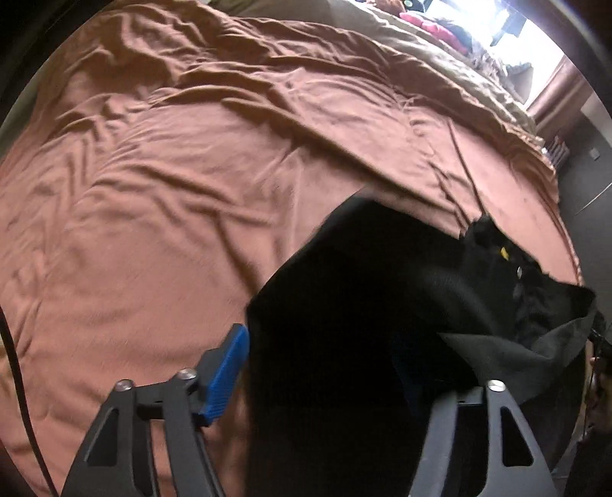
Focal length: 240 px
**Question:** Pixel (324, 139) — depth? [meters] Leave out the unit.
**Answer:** 0.215

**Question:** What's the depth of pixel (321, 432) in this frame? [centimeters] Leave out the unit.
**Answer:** 10.8

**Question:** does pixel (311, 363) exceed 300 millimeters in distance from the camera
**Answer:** No

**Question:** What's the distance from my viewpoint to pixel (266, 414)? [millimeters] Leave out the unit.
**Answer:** 109

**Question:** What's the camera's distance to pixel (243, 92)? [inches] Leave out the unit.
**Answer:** 9.1

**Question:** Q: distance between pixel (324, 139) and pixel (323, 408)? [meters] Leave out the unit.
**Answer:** 0.232

